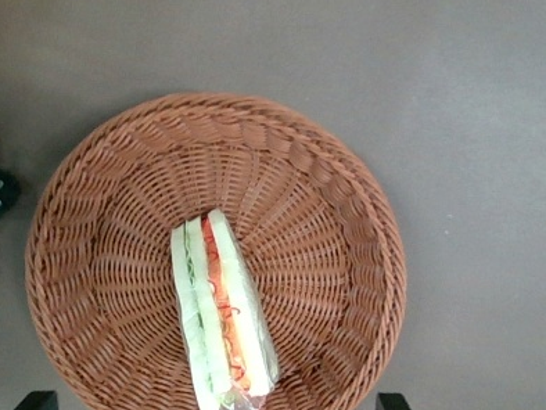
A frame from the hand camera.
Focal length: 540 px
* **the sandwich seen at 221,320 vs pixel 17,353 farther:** pixel 17,353
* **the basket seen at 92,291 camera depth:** 17.9 inches
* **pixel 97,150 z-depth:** 15.3 inches
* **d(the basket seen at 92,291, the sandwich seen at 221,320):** 5.7 inches
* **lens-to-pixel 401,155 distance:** 17.3 inches
